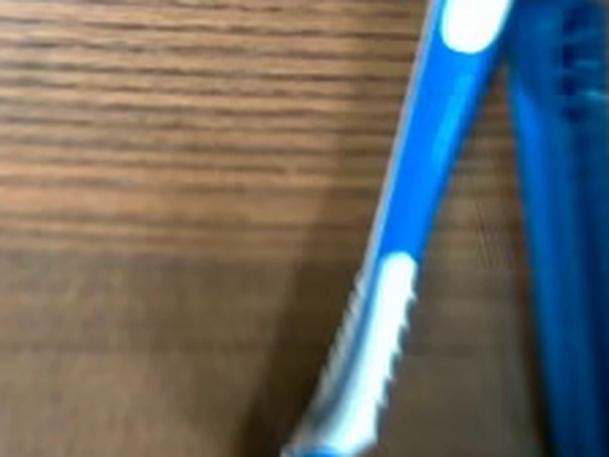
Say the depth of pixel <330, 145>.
5.3 in.
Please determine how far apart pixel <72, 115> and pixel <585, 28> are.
2.9 in.
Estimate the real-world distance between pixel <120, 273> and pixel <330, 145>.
1.5 in.
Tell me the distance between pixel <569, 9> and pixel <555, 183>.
1.0 in.
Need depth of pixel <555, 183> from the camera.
5.1 in.
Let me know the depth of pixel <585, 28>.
4.8 in.
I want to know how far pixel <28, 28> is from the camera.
4.9 in.
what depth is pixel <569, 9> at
4.8 in.
